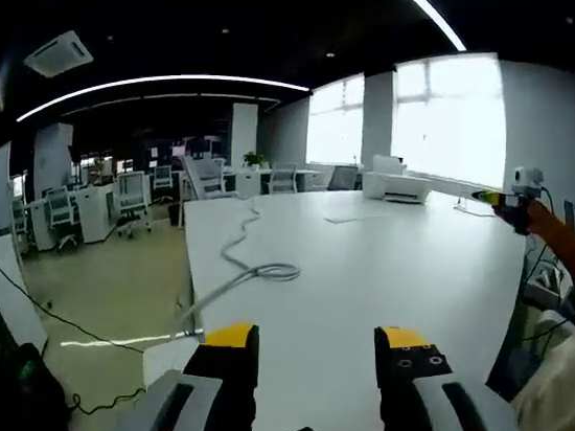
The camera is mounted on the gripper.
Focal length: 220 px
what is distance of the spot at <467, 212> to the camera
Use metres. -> 0.966 m.
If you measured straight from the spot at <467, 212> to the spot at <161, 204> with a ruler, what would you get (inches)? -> 218.7 in.
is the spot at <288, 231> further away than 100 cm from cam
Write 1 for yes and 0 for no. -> 0
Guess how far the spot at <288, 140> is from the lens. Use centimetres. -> 556.8 cm.
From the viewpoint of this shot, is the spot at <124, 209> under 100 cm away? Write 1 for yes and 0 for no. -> 0
